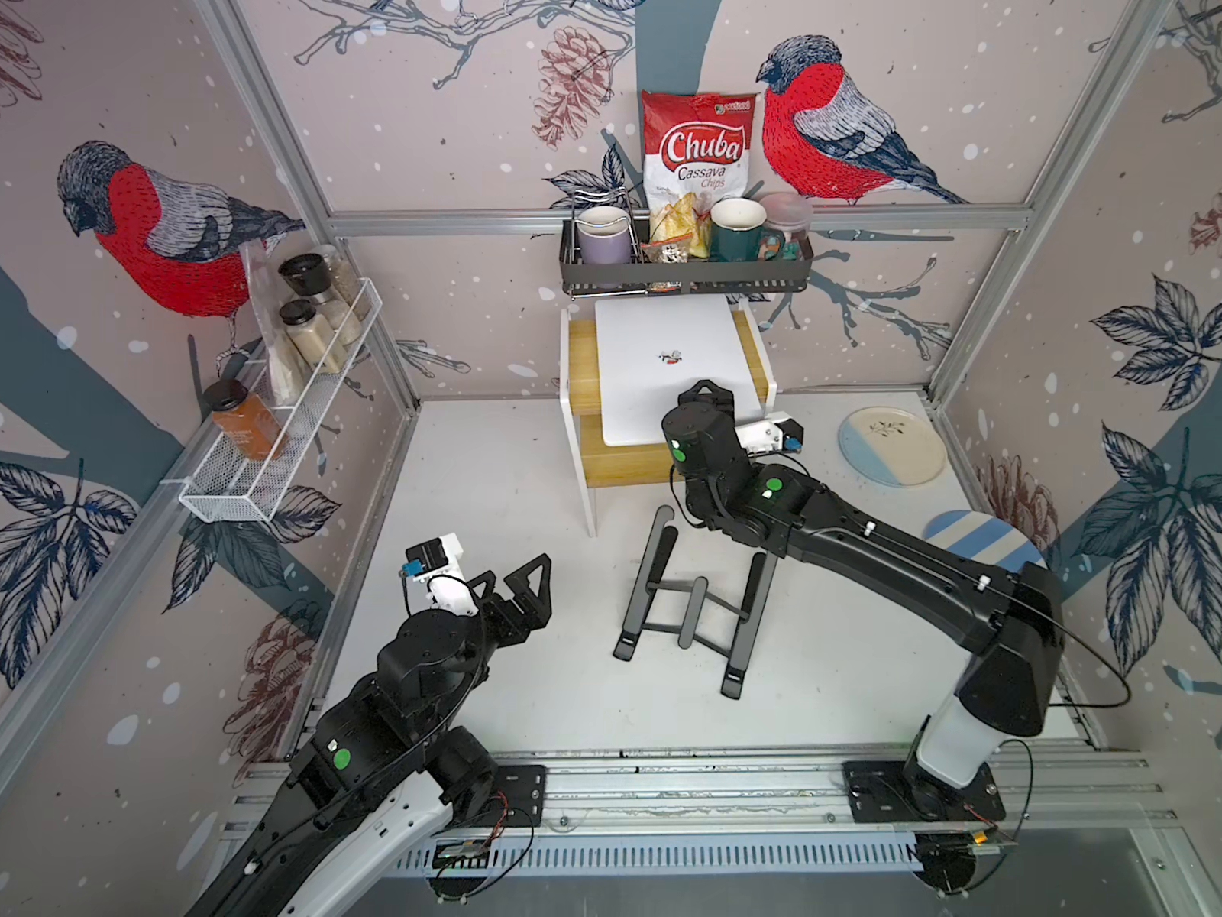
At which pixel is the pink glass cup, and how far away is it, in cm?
(790, 213), 86.1 cm
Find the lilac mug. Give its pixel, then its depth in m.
(603, 231), 0.822 m
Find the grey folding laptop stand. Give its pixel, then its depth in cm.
(686, 609), 86.3 cm
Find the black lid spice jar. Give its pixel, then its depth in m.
(309, 275), 0.791 m
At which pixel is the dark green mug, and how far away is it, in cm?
(737, 228), 81.2 cm
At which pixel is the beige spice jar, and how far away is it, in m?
(310, 333), 0.772 m
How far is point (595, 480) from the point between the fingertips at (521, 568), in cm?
23.6
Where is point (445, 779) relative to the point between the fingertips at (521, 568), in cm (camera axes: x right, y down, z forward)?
-7.5, 22.9, -5.2
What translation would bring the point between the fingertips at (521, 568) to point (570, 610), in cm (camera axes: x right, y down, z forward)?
3.0, 12.1, 22.4
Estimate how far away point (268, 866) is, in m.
0.44
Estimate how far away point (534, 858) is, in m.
0.70
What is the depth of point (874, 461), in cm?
111.2
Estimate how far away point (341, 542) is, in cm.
102.0
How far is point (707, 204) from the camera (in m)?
0.86
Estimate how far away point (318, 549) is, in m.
0.95
